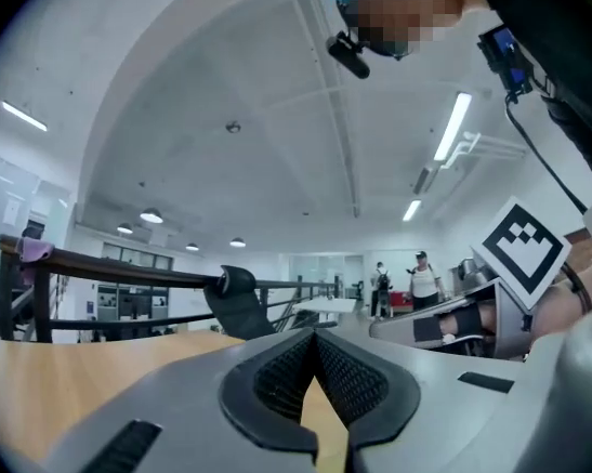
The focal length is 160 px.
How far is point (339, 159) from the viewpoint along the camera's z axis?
3.124 metres

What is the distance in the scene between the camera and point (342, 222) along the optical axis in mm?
5361

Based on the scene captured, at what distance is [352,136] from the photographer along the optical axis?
8.205 feet

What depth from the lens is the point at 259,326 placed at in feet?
2.939

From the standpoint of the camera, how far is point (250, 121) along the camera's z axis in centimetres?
241.4

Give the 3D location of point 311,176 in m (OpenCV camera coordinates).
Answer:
(0.341, -1.394, 3.702)

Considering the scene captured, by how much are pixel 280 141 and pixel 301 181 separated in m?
1.218

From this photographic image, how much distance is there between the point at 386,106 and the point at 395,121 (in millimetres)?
323

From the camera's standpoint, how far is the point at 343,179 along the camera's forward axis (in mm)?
3640

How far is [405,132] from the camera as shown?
2162 mm

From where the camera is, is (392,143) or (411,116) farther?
(392,143)

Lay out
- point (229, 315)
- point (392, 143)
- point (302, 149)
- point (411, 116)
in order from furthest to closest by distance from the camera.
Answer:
point (302, 149)
point (392, 143)
point (411, 116)
point (229, 315)

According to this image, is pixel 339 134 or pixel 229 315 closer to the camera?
pixel 229 315

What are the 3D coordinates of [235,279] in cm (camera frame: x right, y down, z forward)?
(-33.7, 23.5, 86.0)

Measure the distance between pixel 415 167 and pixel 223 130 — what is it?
148.67 inches

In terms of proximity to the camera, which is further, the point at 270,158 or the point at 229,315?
the point at 270,158

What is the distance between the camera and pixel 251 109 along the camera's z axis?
2.206m

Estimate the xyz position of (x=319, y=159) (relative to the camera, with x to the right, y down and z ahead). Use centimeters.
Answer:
(47.0, -158.5, 318.5)

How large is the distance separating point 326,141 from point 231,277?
9.451ft

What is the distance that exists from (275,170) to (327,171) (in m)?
1.160

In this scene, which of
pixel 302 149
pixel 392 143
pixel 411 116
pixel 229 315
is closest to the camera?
pixel 229 315

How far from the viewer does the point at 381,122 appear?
2130mm

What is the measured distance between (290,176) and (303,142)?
105.0 centimetres
